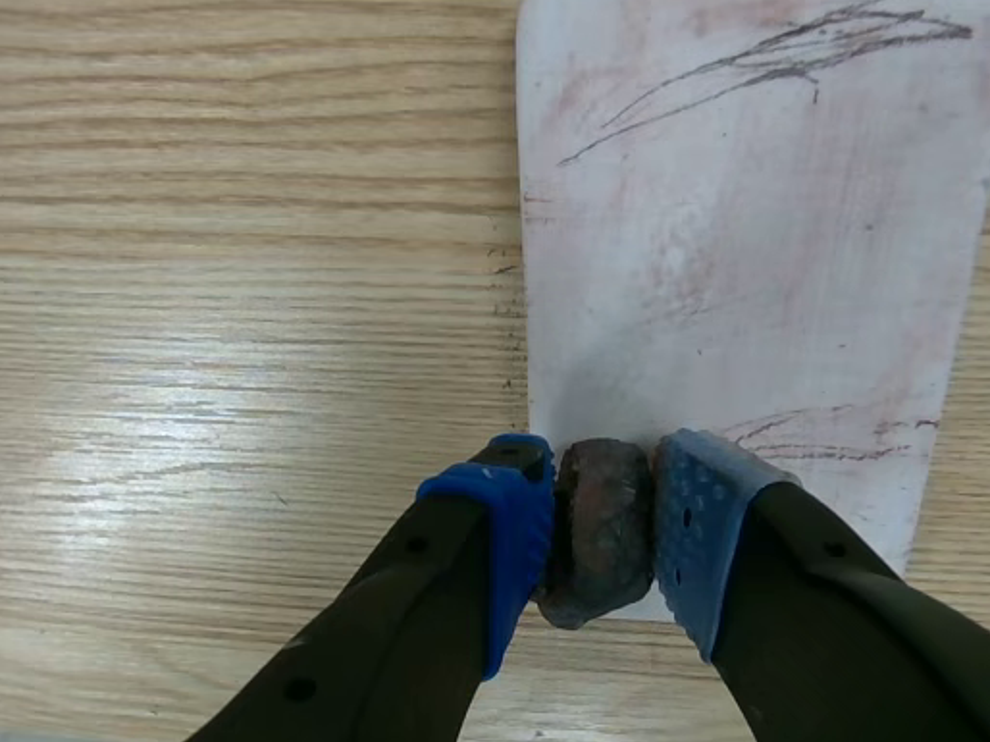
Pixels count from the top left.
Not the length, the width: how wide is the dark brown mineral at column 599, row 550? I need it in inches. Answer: About 0.7 inches.
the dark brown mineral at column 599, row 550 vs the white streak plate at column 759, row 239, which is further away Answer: The dark brown mineral.
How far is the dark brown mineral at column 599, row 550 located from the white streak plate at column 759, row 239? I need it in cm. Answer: About 5.7 centimeters.
